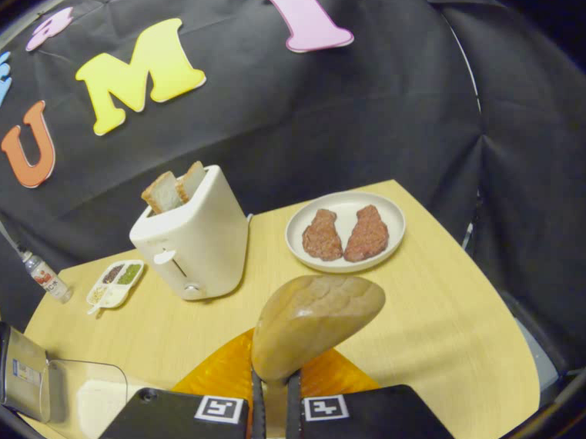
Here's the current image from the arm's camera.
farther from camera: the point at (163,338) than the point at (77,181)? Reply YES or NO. NO
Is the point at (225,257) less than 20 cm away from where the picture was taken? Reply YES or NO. NO
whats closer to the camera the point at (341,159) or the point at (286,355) the point at (286,355)
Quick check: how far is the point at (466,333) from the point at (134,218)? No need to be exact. 80 cm
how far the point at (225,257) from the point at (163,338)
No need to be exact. 18 cm
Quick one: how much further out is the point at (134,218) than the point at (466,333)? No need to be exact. 43 cm
